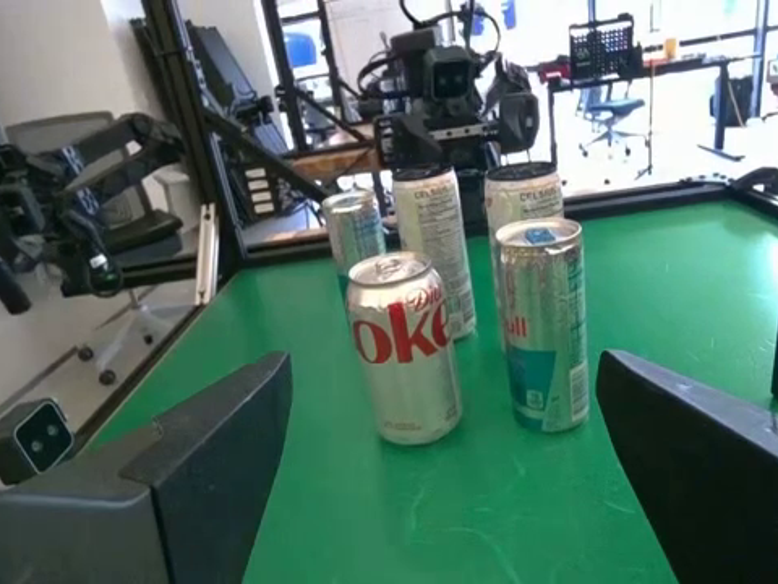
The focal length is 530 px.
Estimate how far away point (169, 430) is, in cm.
7.1
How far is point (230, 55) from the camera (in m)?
3.326
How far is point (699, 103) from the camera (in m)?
3.437
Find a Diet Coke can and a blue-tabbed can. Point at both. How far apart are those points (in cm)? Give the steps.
Diet Coke can: pixel (397, 300), depth ≈ 32.8 cm
Blue-tabbed can: pixel (542, 242), depth ≈ 31.6 cm
Gap across the image ≈ 9.3 cm
Depth gap = 32.8 − 31.6 = 1.2 cm
Distance = √(gap across the image² + depth gap²) = √(9.3² + 1.2²) = 9.4 cm
